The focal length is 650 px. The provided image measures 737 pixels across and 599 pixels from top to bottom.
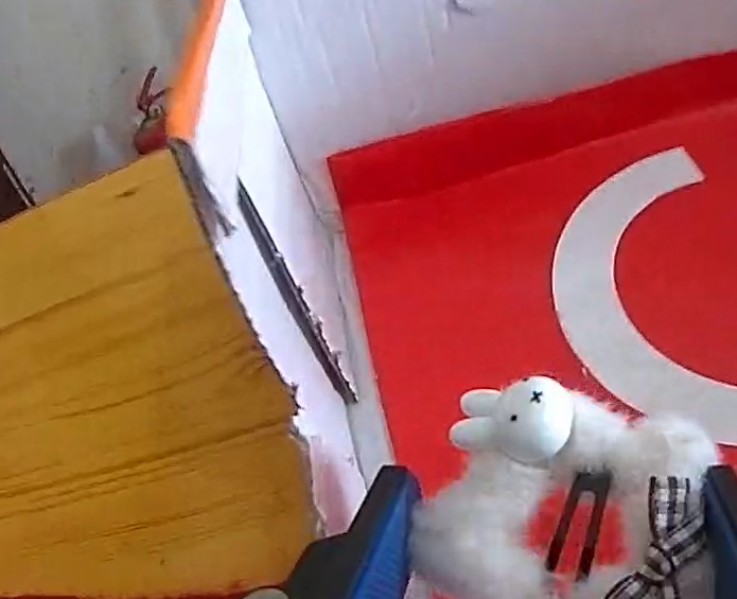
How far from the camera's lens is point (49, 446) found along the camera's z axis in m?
0.24

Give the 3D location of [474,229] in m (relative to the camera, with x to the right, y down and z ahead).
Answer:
(0.037, -0.025, 0.228)

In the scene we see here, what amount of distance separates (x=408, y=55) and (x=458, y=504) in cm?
16.0

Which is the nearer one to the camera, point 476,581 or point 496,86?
point 476,581

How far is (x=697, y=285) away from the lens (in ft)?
0.61

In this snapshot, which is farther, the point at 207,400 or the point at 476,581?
the point at 207,400

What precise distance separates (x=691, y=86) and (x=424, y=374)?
0.543ft

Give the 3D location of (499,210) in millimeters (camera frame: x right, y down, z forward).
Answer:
(47, -32, 231)

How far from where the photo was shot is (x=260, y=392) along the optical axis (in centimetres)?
21.9

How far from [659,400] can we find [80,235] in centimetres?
29.3

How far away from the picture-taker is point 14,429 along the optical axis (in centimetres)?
25.0

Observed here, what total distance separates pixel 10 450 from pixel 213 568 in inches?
4.91

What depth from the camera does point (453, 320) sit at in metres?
0.20

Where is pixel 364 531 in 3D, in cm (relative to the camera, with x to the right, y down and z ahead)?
(-0.2, 3.7, 10.2)

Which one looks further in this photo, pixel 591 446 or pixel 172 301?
pixel 172 301

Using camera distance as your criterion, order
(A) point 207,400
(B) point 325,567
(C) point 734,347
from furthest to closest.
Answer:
1. (A) point 207,400
2. (C) point 734,347
3. (B) point 325,567

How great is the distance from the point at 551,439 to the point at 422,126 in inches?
6.04

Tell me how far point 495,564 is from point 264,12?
0.562 ft

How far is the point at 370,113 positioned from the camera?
8.92 inches

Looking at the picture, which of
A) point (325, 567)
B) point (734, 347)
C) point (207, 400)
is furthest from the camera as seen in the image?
point (207, 400)

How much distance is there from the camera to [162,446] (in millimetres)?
217

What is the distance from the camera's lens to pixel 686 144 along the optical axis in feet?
0.75

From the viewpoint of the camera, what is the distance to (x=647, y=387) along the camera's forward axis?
16.8 cm
